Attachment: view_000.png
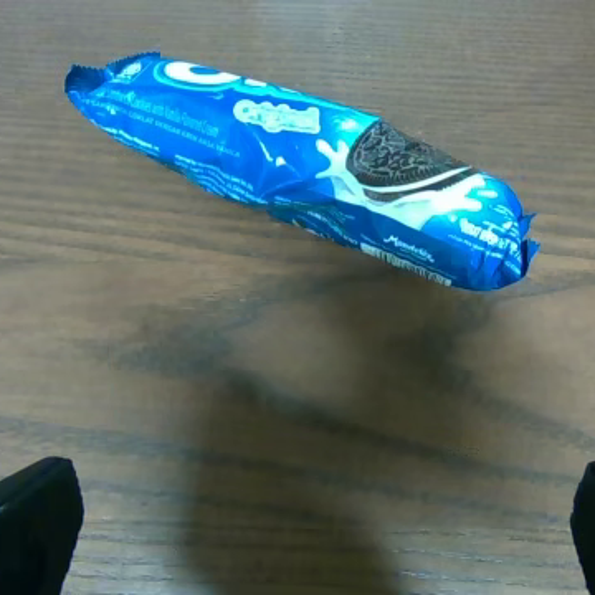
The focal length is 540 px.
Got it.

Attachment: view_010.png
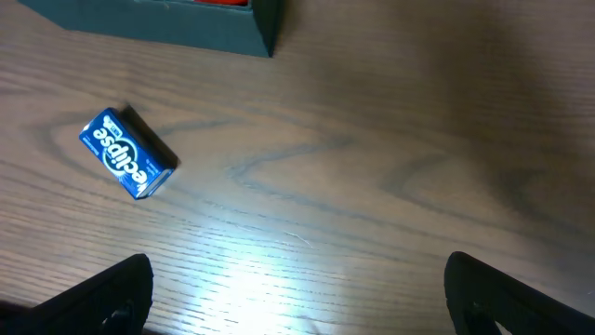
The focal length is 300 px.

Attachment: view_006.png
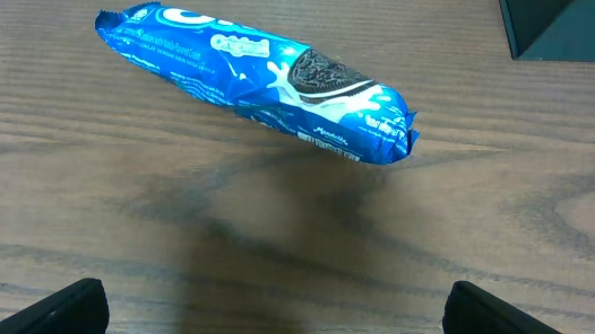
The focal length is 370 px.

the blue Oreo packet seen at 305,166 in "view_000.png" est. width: 4.6 cm
